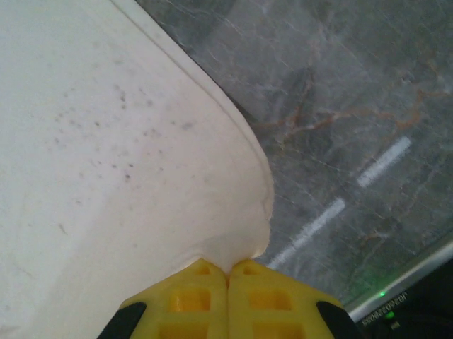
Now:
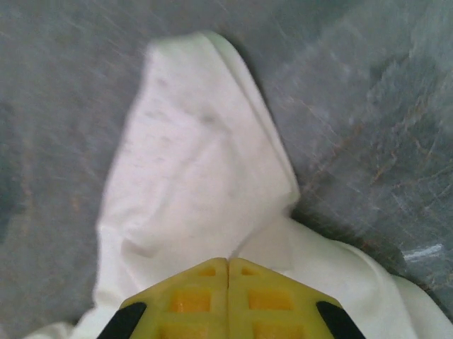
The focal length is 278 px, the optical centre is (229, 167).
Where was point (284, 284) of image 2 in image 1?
on the gripper
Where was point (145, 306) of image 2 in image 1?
on the gripper
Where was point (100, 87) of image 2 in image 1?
out of view
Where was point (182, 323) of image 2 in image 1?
on the gripper
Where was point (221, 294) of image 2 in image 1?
on the gripper
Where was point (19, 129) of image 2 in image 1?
out of view
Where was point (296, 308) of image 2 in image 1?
on the gripper
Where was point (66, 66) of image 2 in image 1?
out of view
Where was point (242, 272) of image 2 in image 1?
on the gripper
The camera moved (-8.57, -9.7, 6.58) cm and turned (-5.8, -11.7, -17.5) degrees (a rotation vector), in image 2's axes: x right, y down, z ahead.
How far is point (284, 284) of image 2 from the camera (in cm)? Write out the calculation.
Match in image 1: it moves with the camera, so can't triangulate
Depth by eye ≈ 7.2 cm
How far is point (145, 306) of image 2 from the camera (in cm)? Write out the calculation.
Match in image 1: it moves with the camera, so can't triangulate
Depth by eye ≈ 6.3 cm
